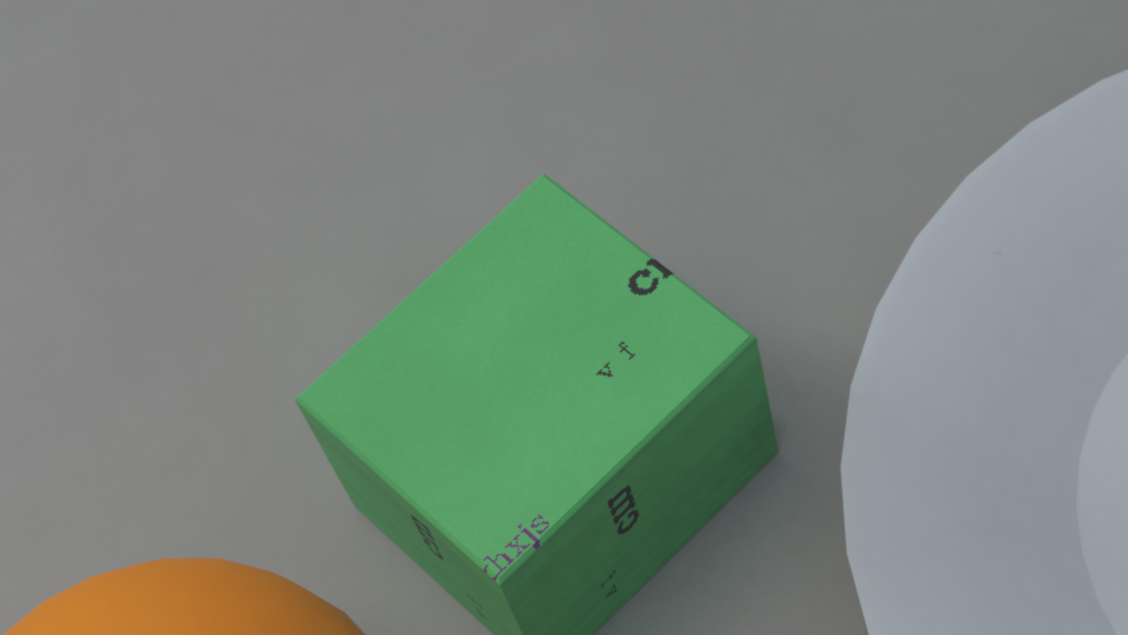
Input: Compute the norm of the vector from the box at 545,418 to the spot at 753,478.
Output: 56 millimeters
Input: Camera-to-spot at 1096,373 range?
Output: 431 millimeters
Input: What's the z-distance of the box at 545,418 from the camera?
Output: 400 millimeters
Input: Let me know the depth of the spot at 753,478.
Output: 438 millimeters
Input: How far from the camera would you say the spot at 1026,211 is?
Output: 439 millimeters
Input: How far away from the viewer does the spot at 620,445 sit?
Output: 395 millimeters
